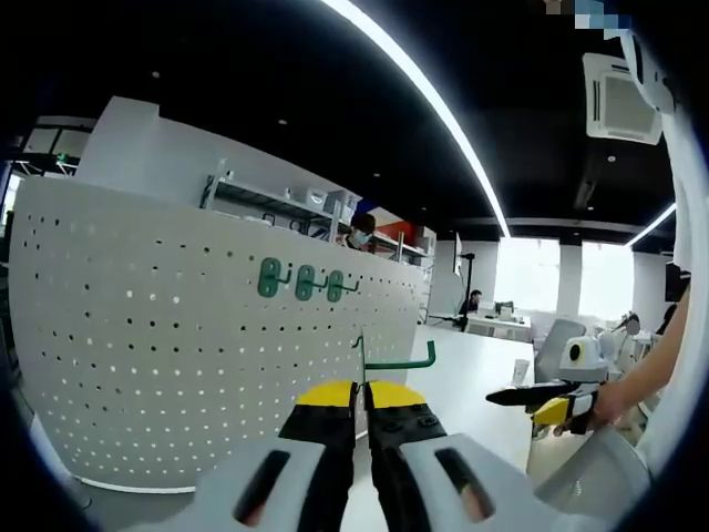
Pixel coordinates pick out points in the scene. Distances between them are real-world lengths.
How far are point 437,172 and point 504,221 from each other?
188.5 centimetres

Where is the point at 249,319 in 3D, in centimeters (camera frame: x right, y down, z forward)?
(-12.0, 5.4, 23.7)

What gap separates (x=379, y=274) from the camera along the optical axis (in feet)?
1.316

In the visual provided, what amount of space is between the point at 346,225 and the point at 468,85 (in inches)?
90.29

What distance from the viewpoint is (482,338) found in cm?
162.4

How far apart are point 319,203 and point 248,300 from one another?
2638 millimetres

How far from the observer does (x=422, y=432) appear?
0.189 feet

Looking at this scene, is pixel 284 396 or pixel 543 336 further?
pixel 543 336

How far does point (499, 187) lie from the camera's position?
326.0 centimetres

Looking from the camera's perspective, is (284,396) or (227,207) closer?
(284,396)

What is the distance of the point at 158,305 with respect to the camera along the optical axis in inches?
6.32

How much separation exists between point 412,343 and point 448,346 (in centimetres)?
96.8

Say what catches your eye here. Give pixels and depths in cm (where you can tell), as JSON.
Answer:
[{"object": "white perforated metal mounting plate", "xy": [166, 355], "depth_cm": 16.4}, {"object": "thin green wire hook", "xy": [398, 365]}]

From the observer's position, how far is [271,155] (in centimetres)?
267.2

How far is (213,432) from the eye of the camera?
0.632 feet

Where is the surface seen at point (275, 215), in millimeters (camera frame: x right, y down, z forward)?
(-1068, -715, 2852)

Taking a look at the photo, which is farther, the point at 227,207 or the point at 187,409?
the point at 227,207

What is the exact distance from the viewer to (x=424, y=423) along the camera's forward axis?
0.061m
